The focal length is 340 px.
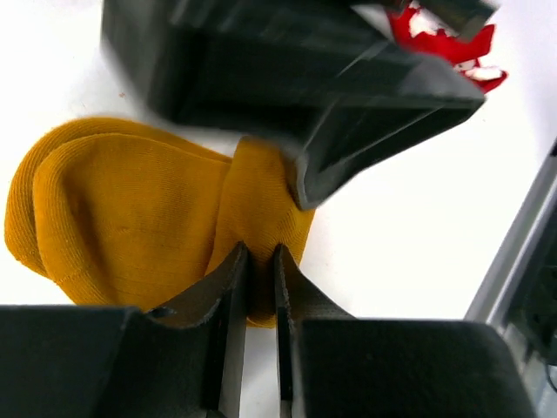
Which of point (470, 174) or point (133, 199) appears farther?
point (470, 174)

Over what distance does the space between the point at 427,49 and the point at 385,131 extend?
168 mm

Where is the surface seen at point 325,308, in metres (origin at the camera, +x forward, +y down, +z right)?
(0.081, 0.023, 0.011)

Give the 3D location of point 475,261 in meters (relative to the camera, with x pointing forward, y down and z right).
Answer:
(0.234, 0.035, 0.137)

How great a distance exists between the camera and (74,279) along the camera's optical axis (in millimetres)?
128

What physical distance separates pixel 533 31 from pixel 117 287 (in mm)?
400

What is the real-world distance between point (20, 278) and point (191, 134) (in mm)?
97

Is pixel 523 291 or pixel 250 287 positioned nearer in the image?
pixel 250 287

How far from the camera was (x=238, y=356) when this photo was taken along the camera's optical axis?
0.106m

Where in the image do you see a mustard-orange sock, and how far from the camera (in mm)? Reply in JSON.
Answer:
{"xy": [122, 209], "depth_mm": 149}

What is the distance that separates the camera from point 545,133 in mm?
291

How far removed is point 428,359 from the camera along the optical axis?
0.031 meters

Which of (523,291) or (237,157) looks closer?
(237,157)

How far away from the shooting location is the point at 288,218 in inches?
5.51

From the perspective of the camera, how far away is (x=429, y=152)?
235mm

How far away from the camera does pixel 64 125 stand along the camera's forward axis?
14.2cm

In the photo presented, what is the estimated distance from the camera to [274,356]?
17.0cm
